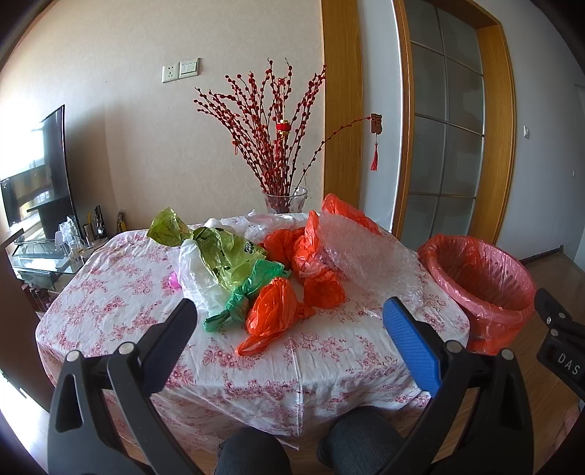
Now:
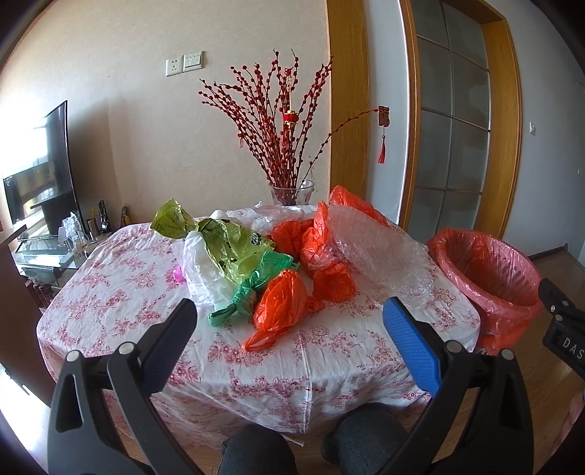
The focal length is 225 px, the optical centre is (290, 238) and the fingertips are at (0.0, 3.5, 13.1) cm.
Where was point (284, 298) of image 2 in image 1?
[275, 305]
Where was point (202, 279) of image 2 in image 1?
[197, 286]
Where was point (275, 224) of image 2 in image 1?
[268, 232]
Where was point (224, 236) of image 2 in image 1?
[218, 245]
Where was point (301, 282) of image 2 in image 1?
[291, 290]
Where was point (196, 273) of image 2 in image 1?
[191, 280]
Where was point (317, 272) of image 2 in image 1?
[308, 279]
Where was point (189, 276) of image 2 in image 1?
[184, 283]
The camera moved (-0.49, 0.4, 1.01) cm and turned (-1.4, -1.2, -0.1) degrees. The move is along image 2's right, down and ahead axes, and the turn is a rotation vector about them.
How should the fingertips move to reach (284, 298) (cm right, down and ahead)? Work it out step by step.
Match in image 1: (275, 305)
Lens distortion: small
Without the rotation = (275, 305) rotated by (1.4, 1.2, 0.1) degrees = (280, 299)
Shift in x = 280 - 284 = -4 px, too small to triangulate
Estimated depth ≈ 21.5 cm
Right of the camera ≈ -0.6 cm
Down from the camera ≈ 5.9 cm
From the fingertips = (right, down, depth) - fingertips = (-0.6, 5.9, 21.5) - (0.0, 3.5, 13.1) = (-0.6, 2.4, 8.4) cm
If I closed now, would that point be between the fingertips? no
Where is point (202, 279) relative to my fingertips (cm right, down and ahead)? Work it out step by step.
Match in image 1: (197, 286)
Lens distortion: small
Without the rotation = (197, 286) rotated by (1.4, 1.2, 0.1) degrees = (203, 280)
Shift in x = 203 - 202 = 1 px, too small to triangulate
Estimated depth ≈ 28.4 cm
Right of the camera ≈ -11.9 cm
Down from the camera ≈ 5.5 cm
From the fingertips = (right, down, depth) - fingertips = (-11.9, 5.5, 28.4) - (0.0, 3.5, 13.1) = (-11.9, 2.0, 15.3) cm
If I closed now, would that point be between the fingertips? no
